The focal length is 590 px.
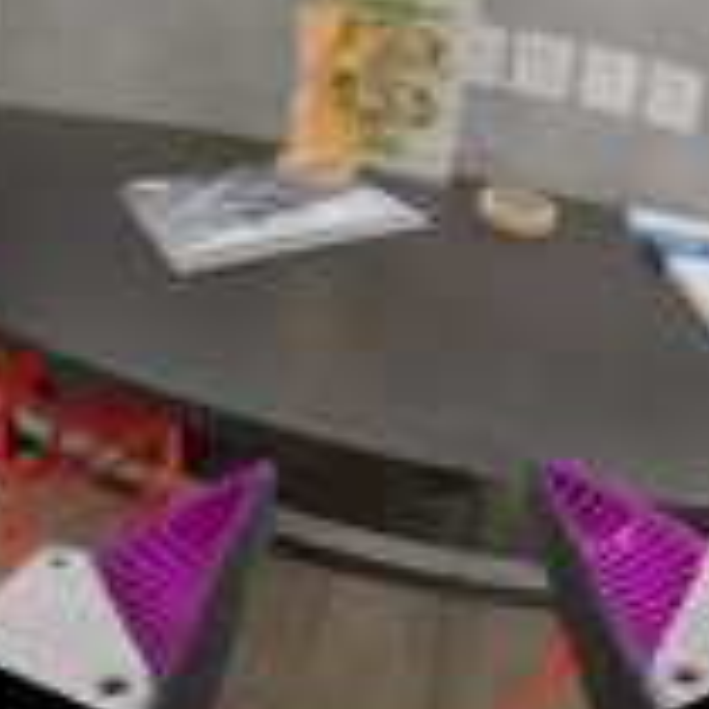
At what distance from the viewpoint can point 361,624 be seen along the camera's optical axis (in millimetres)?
1305

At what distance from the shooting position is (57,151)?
78.4cm

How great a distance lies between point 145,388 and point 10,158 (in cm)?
58.4

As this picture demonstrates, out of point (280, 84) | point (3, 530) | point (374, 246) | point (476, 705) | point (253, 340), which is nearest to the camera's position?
point (253, 340)

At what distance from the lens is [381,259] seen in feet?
1.964

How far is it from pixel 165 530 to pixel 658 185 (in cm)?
87.6

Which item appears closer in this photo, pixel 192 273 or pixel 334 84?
pixel 192 273

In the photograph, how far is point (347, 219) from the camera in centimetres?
64.1

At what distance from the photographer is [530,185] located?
837 mm

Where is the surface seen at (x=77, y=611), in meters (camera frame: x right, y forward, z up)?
(-0.047, 0.086, -0.046)

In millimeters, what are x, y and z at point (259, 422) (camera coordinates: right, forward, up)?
(-62, 386, -46)

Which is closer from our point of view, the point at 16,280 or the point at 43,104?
the point at 16,280

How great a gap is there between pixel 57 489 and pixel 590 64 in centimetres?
160.7

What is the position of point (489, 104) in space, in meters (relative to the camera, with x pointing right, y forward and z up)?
(0.196, 0.787, 0.358)

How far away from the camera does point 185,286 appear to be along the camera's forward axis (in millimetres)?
515

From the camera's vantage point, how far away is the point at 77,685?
2.68 inches

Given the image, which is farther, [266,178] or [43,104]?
[43,104]

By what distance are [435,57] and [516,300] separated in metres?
0.387

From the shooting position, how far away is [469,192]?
2.625 feet

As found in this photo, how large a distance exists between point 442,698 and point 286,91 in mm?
1259

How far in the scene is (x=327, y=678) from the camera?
3.848 ft

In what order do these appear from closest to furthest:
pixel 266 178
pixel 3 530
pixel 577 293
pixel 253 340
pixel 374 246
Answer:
pixel 253 340
pixel 577 293
pixel 374 246
pixel 266 178
pixel 3 530

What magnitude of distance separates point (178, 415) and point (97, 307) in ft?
0.453
